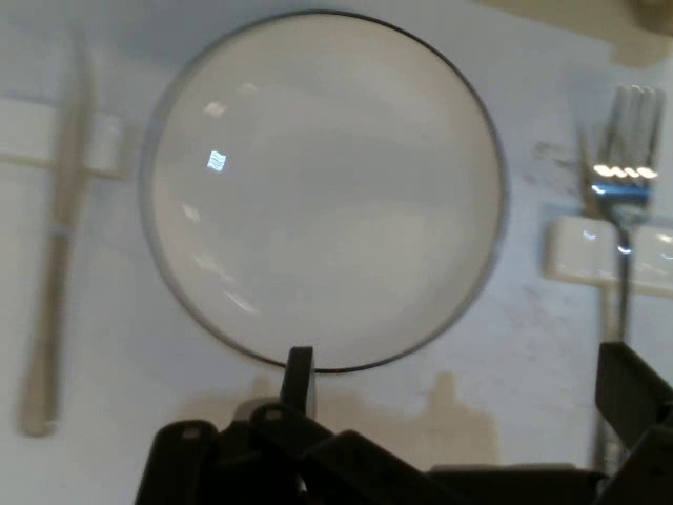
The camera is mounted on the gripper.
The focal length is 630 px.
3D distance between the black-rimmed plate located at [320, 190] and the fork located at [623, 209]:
158mm
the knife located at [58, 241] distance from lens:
357mm
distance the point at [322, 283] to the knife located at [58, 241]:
150mm
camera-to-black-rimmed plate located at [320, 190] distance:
347mm
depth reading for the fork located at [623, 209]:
331mm
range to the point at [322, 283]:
341mm
